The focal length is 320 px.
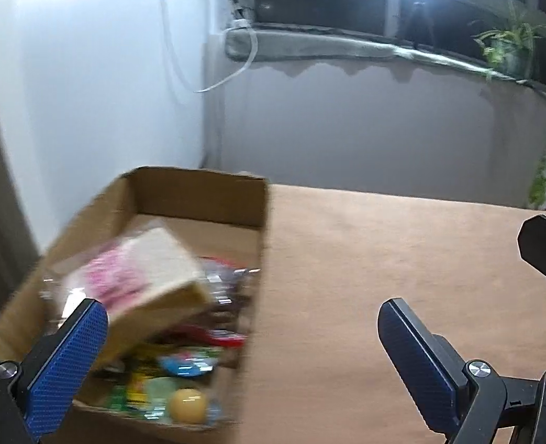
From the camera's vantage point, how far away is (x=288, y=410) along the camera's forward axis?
19.5cm

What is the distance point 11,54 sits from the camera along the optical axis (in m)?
0.137

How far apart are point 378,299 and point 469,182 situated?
2.623 ft

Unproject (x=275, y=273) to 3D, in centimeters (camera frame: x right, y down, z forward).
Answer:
(0.2, 5.0, 30.8)

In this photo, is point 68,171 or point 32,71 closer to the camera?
point 32,71

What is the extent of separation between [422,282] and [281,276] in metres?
0.149

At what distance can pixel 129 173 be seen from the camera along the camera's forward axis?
1.080 feet

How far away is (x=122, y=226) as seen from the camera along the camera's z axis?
1.076ft

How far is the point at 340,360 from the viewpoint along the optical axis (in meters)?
0.231

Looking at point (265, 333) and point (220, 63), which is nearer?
point (265, 333)

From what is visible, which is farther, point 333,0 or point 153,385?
point 333,0

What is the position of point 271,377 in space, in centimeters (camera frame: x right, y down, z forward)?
(0.1, 11.3, 21.7)

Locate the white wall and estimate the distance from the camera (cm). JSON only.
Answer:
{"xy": [103, 32], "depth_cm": 25.9}

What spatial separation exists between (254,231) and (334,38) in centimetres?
58.4

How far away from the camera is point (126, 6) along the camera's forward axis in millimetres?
293

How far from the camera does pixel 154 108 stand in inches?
17.31

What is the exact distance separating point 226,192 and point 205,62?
51.6 centimetres

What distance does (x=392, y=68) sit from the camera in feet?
2.326
